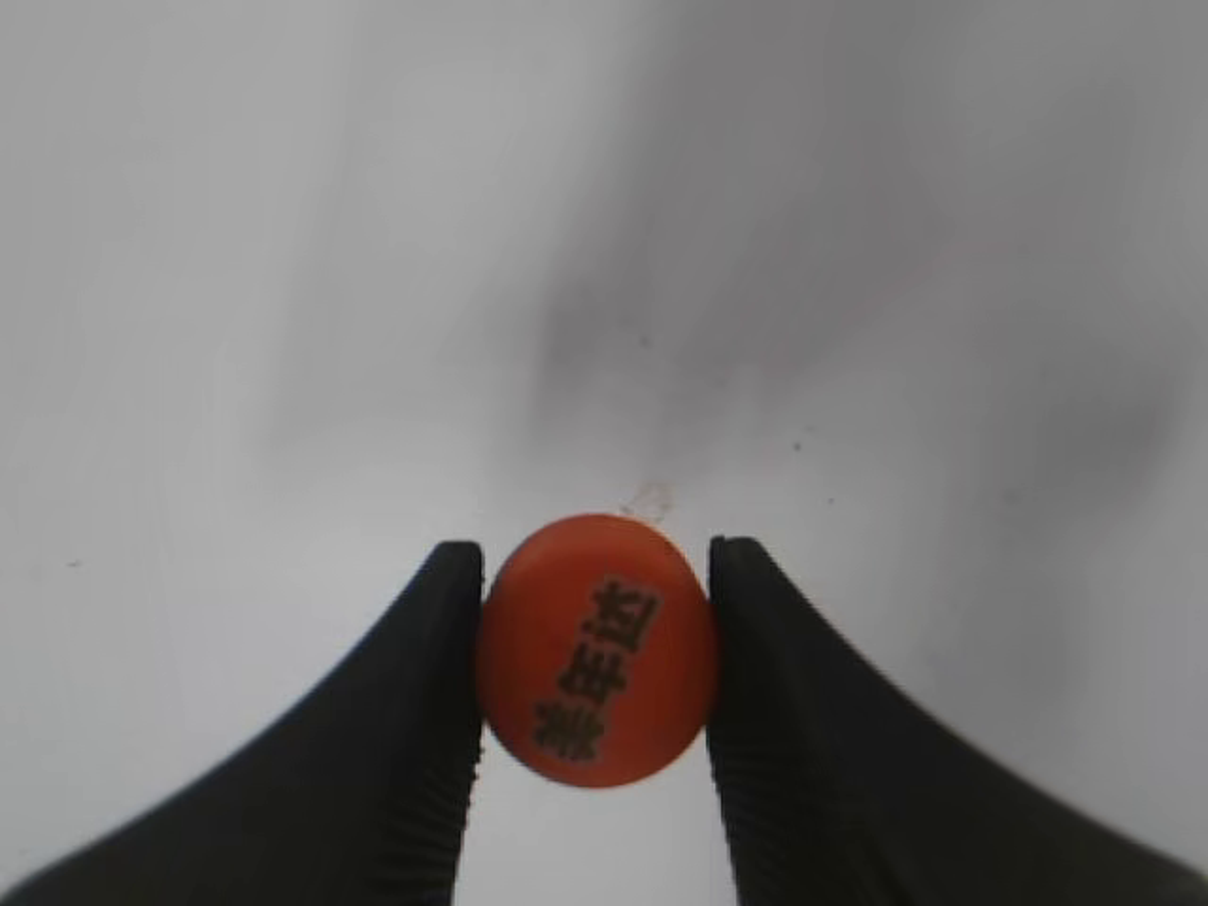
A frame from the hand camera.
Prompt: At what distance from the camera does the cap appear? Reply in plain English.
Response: I'd estimate 0.099 metres.

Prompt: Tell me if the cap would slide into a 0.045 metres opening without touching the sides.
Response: yes

